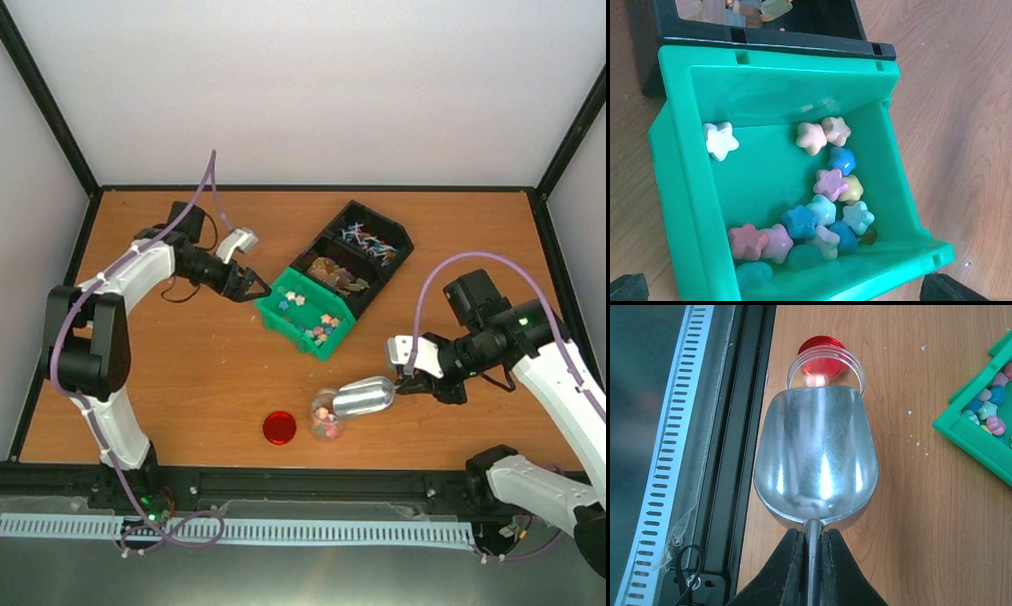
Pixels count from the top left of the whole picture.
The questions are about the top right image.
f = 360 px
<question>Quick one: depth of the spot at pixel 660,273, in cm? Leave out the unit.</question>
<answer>17.9</answer>
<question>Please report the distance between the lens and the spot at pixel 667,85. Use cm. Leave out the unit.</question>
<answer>13.1</answer>
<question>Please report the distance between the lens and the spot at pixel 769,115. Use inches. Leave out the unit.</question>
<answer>8.9</answer>
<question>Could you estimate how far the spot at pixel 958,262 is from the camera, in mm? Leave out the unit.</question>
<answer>330</answer>
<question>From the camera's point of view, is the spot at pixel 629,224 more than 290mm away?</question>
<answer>no</answer>
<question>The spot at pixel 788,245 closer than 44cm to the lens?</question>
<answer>yes</answer>
